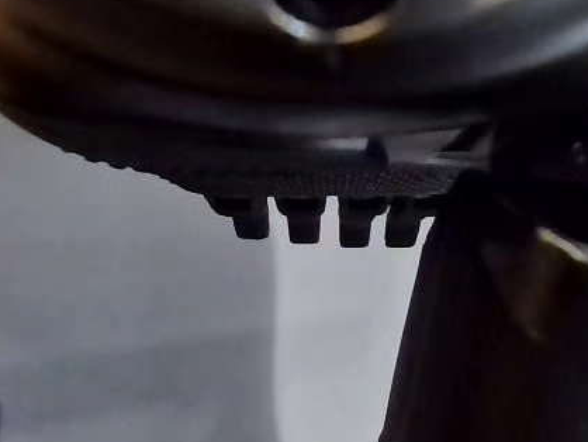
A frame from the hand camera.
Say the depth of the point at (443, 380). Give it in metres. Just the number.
0.058

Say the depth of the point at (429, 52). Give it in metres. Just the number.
0.045

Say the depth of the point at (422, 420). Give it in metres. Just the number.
0.061

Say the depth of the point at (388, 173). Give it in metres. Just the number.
0.068

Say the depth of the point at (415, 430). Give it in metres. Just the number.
0.062

